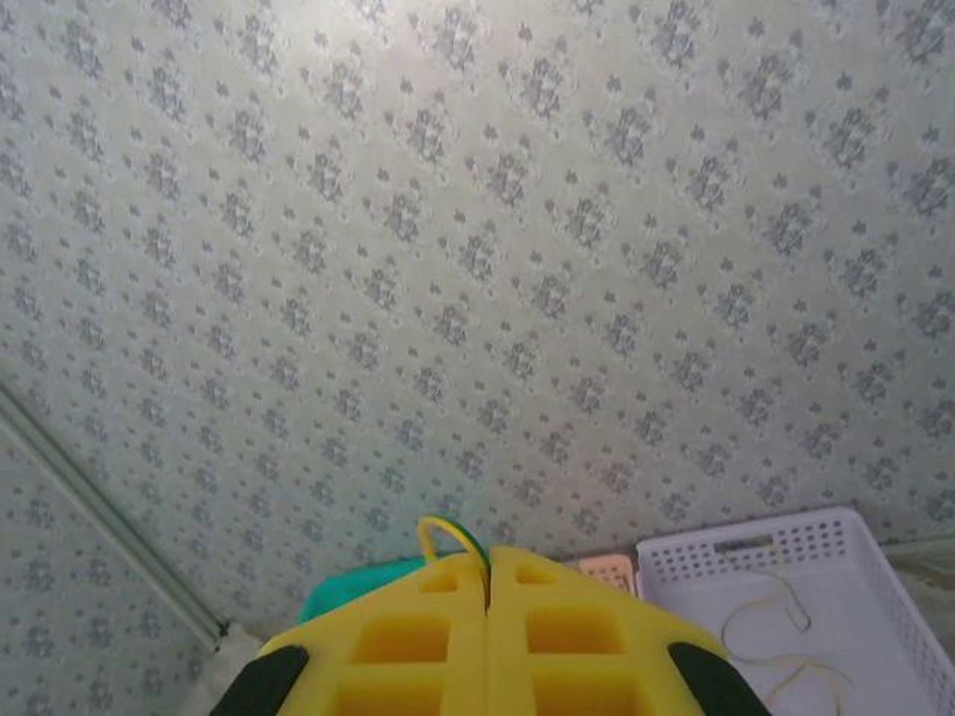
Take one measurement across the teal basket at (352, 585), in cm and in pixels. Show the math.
Real span ~ 15.3 cm
Opposite edges: (304, 606), (404, 559)
Span in pixels = sqrt((404 - 304)**2 + (606 - 559)**2) = 110 px
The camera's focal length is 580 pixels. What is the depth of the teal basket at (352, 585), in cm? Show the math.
Depth = focal length * real span / span in pixels = 580 * 15.3 / 110 = 80.7 cm
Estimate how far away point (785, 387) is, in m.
0.62
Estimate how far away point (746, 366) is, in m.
0.62
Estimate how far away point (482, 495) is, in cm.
78.2
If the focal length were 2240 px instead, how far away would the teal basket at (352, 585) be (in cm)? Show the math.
Depth = focal length * real span / span in pixels = 2240 * 15.3 / 110 = 311.6 cm
